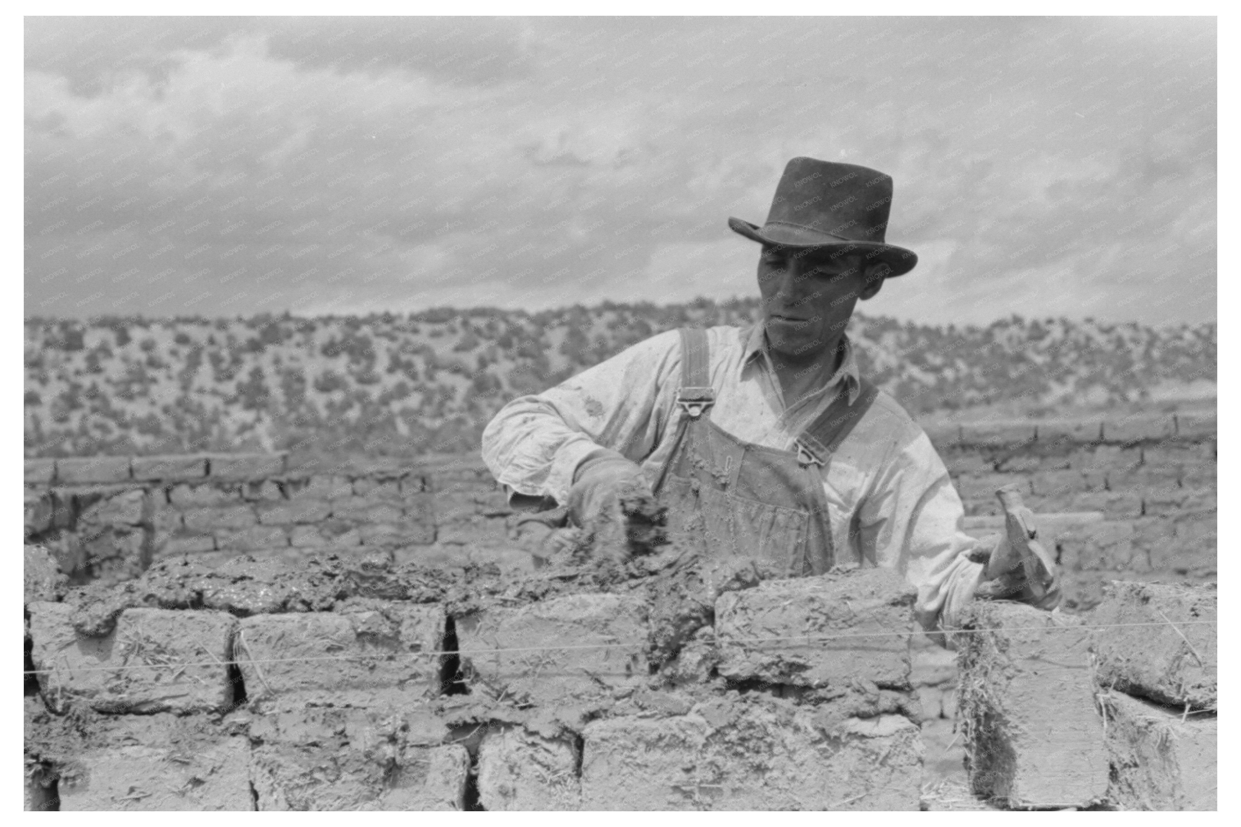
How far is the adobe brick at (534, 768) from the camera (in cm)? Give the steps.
Edges: (477, 768), (578, 768)
Real size ≈ 24.2 cm
Size in the image = 578 - 477 = 101 px
Focal length ≈ 1180 px
Depth = focal length × real size / size in the image = 1180 × 24.2 / 101 = 282.7 cm
